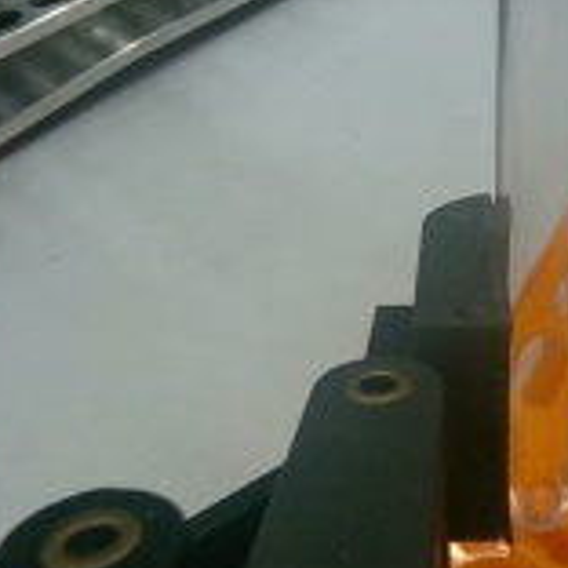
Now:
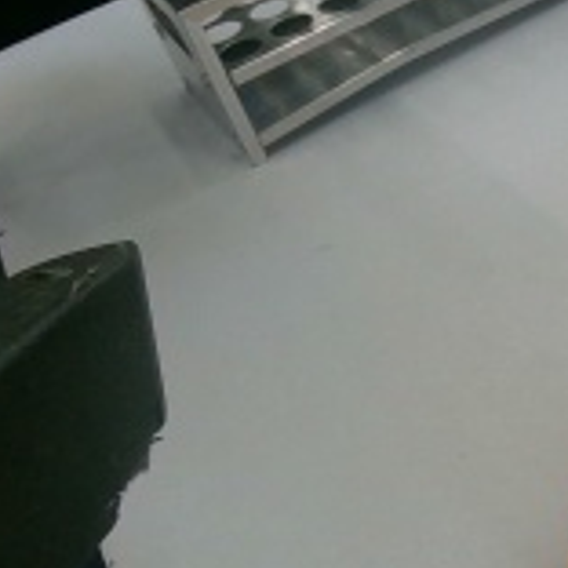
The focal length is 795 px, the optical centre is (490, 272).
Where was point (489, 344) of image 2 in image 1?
[234, 337]
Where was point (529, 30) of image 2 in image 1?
[274, 17]
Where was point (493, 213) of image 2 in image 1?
[237, 204]
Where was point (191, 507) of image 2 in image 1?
out of view
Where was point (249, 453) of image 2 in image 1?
out of view
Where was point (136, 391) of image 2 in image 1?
on the gripper
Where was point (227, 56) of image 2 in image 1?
out of view
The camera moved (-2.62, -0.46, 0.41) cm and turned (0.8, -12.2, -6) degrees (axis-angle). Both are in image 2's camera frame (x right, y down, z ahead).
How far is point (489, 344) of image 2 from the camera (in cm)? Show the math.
Match in image 1: (234, 337)
Lens distortion: small
With the camera's turn undone = (234, 337) rotated by (-0.8, 12.2, 6) degrees = (405, 328)
Shift in x = 405 − 489 = -84 px
Pixels from centre = 405 − 490 = -85 px
Depth = (focal length × move right − pixels from centre × move ahead) ÷ shift = (795 × (-2.62) − (-85) × 0.41) ÷ (-84) = (-2082.9 − (-34.85)) ÷ (-84) = -2048.05 ÷ (-84) = 24.4 cm
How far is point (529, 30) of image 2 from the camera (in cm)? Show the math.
Match in image 1: (274, 17)
Lens distortion: small
With the camera's turn undone = (274, 17) rotated by (-0.8, 12.2, 6) degrees = (475, 25)
Shift in x = 475 − 529 = -54 px
Pixels from centre = 475 − 490 = -15 px
Depth = (focal length × move right − pixels from centre × move ahead) ÷ shift = (795 × (-2.62) − (-15) × 0.41) ÷ (-54) = (-2082.9 − (-6.15)) ÷ (-54) = -2076.75 ÷ (-54) = 38.5 cm
